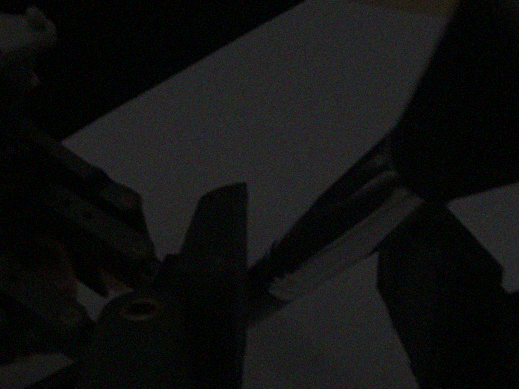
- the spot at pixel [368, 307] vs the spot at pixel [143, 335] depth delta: 0.192 meters.
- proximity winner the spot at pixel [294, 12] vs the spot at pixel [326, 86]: The spot at pixel [326, 86].
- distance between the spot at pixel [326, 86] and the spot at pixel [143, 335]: 0.391 meters.
